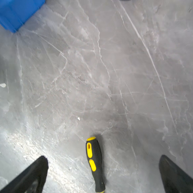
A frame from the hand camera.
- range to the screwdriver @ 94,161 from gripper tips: 0.11 metres.
